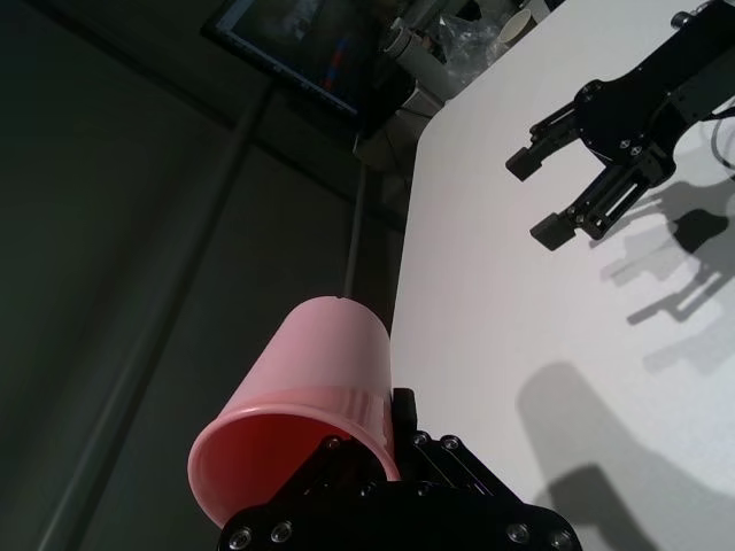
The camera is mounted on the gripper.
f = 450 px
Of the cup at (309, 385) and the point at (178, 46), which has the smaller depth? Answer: The cup at (309, 385) is nearer.
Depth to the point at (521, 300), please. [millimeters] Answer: It's 413 mm away.
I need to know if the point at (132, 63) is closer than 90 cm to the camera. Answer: no
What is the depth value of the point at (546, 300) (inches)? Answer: 15 in or so.
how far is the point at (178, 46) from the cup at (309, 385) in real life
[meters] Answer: Best guess: 1.53 m.
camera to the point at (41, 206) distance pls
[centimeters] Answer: 87 cm or so.
